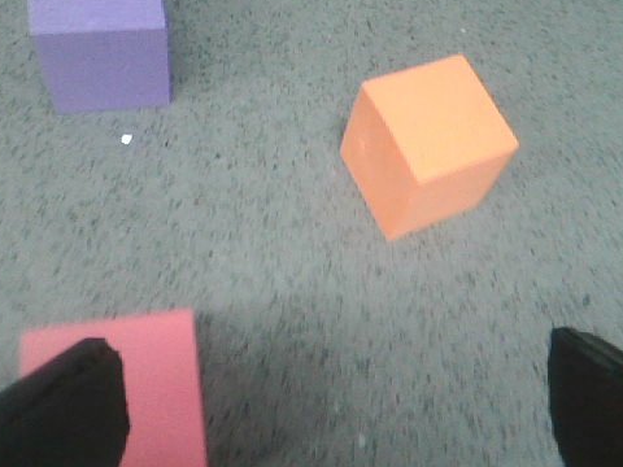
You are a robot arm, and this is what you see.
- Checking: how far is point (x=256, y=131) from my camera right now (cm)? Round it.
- 35 cm
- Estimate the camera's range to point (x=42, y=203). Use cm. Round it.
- 32 cm
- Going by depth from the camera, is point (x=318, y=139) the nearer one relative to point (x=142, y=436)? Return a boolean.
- false
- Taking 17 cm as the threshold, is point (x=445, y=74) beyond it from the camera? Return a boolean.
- true
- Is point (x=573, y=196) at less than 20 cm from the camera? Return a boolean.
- false
